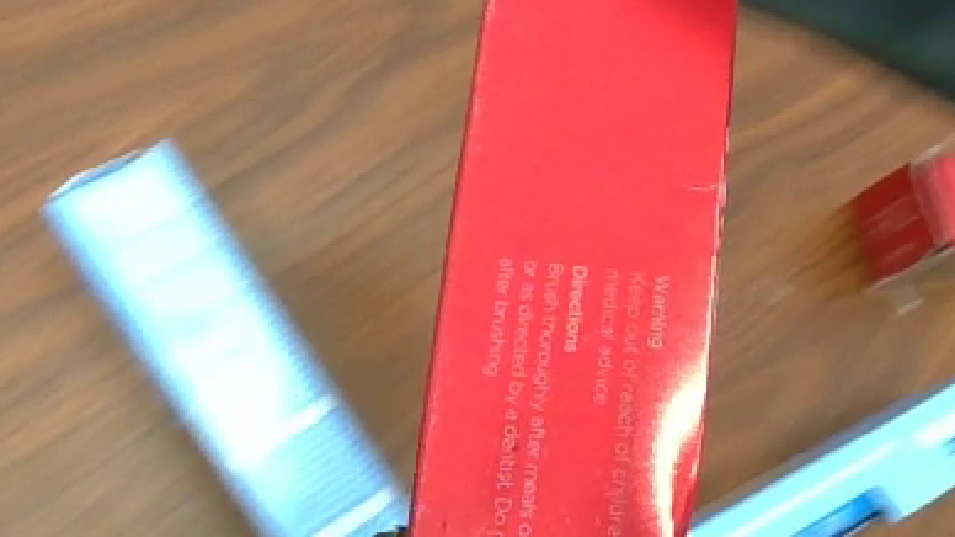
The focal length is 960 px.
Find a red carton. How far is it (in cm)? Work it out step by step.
Location: (564, 395)
Edge pixels: (441, 296), (713, 319)
Size in the image = √((713 − 441)² + (319 − 296)²) = 273 px
Real size ≈ 3.8 cm
Distance = focal length × real size / size in the image = 960 × 3.8 / 273 = 13.4 cm
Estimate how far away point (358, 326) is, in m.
0.310
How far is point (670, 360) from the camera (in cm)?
13.3
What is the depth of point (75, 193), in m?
0.249
